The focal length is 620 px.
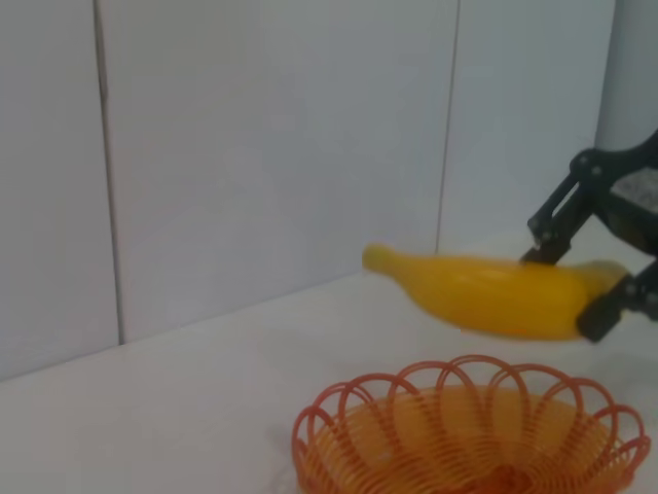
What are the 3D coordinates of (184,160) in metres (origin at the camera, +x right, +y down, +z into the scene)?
(-0.103, -0.067, 0.469)

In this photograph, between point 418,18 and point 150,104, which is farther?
point 418,18

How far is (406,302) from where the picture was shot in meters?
0.574

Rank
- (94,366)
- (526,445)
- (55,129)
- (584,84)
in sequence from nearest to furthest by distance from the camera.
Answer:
(526,445) < (55,129) < (94,366) < (584,84)

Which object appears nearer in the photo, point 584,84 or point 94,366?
point 94,366

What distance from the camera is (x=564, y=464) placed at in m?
0.317

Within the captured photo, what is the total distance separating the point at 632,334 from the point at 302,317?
10.66 inches

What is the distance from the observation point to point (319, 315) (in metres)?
0.538

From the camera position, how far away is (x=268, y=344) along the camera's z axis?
19.04 inches

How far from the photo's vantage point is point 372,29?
567 mm

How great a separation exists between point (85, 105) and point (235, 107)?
118 mm

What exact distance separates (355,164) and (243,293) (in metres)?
0.165

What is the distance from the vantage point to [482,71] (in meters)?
0.699

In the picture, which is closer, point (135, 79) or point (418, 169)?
point (135, 79)

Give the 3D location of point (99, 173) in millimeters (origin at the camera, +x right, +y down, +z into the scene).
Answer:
(-151, -52, 427)

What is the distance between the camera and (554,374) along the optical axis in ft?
1.176

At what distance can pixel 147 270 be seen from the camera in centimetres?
47.3

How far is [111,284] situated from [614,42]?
791mm

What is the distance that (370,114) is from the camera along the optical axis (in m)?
0.593

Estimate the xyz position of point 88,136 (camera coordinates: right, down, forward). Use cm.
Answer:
(-15.3, -7.5, 41.6)

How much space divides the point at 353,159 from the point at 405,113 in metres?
0.082

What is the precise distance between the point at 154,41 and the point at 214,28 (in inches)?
1.95

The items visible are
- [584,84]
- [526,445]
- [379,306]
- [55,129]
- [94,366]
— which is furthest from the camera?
[584,84]
